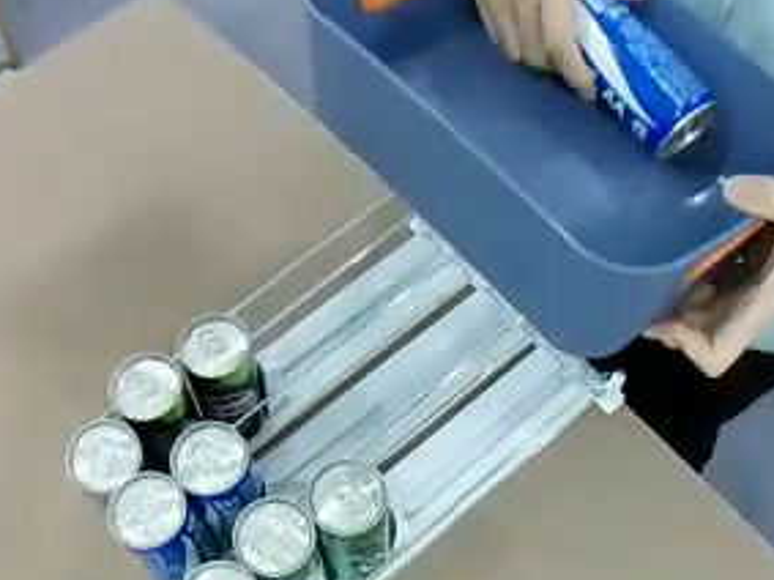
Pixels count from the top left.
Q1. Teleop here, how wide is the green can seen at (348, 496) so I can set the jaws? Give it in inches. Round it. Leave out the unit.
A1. 2

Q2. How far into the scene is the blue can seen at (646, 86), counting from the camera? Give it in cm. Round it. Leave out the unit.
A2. 58

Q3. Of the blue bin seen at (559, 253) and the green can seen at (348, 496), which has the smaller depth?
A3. blue bin

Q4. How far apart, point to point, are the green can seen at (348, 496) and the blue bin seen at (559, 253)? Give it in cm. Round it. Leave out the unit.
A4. 21

